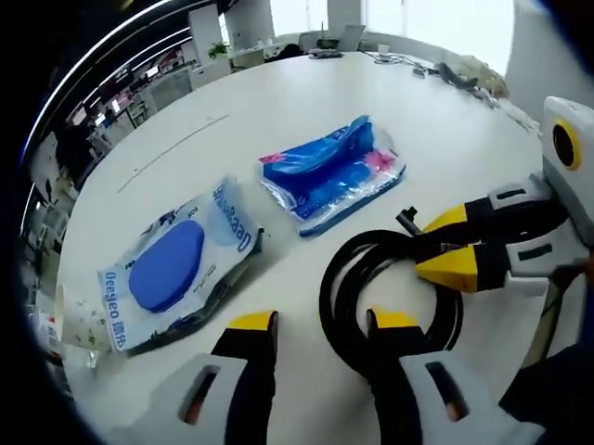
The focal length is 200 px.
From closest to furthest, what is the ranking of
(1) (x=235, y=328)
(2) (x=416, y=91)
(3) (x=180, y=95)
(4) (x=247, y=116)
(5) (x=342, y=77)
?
(1) (x=235, y=328)
(4) (x=247, y=116)
(2) (x=416, y=91)
(5) (x=342, y=77)
(3) (x=180, y=95)

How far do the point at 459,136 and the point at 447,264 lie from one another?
0.283 m

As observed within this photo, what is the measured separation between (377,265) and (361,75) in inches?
21.78

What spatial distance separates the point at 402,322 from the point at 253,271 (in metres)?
0.112

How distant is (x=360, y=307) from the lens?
126 mm

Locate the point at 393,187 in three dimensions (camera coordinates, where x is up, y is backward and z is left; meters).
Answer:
(0.041, -0.183, -0.077)

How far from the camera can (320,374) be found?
10.3cm

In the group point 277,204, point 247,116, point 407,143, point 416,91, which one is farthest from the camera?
point 416,91

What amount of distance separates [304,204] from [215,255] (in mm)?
85

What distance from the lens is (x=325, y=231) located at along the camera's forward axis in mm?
161

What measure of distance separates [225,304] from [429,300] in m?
0.155

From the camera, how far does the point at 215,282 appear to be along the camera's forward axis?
120 millimetres

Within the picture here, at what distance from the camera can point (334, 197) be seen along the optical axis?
0.555 ft

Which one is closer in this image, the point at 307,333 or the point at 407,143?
the point at 307,333

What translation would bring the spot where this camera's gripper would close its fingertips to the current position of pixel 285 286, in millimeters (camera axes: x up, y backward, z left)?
(8, -13, 20)

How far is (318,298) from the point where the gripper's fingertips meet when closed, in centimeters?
0.8

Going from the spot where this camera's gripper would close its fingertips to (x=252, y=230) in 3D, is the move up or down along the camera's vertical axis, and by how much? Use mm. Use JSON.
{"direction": "up", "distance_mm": 49}

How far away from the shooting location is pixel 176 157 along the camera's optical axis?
0.845ft

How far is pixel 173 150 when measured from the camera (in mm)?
274

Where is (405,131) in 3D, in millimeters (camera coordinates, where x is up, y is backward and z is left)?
(143, -243, -130)

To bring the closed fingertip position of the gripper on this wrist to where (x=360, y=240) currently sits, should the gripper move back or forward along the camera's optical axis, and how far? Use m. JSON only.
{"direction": "forward", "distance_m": 0.023}

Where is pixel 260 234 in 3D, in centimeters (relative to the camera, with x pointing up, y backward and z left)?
(-0.4, -12.8, 3.8)

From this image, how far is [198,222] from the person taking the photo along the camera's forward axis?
16.2 centimetres

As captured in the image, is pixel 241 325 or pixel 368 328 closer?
pixel 241 325

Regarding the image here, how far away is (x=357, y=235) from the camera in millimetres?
149

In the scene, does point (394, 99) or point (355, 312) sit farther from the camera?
point (394, 99)
